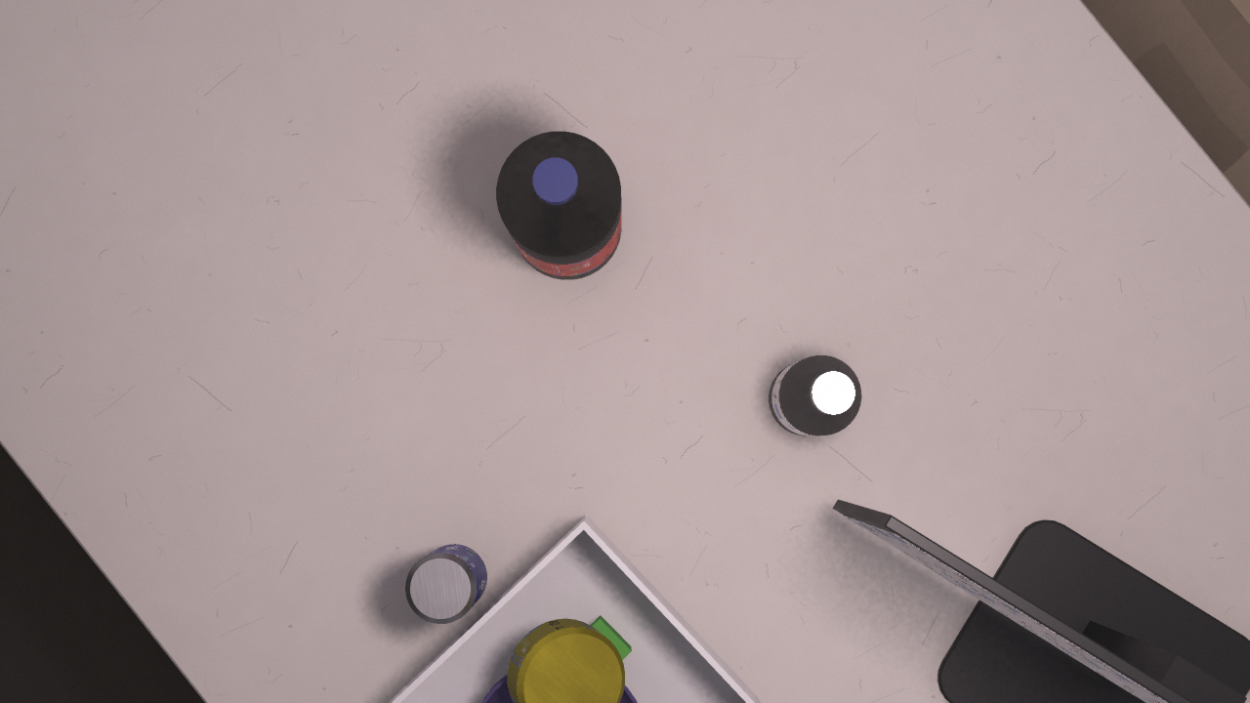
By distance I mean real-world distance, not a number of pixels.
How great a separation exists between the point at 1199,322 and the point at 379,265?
665 mm

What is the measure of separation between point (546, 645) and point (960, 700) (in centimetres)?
35.3

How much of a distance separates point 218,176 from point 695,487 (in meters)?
0.462

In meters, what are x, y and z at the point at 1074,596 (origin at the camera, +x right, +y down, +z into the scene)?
(0.360, 0.196, 1.710)

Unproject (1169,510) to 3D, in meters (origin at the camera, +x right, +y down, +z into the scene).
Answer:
(0.439, 0.128, 1.722)

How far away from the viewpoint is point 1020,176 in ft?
5.686

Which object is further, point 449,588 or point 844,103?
point 844,103

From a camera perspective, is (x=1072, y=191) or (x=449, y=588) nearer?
(x=449, y=588)

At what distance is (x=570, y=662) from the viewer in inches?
62.76

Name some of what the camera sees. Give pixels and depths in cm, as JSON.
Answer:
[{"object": "bottle", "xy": [815, 396], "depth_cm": 149.5}]

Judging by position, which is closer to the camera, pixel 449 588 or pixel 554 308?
pixel 449 588

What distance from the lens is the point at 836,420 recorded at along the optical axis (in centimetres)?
156.1

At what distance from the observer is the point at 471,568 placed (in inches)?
62.74

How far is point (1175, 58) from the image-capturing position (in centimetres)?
248.5

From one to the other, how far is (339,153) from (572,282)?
0.216m

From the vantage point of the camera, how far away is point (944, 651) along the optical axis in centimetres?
171.8

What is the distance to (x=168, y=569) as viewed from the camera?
172.0cm

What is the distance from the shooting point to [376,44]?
1737 millimetres
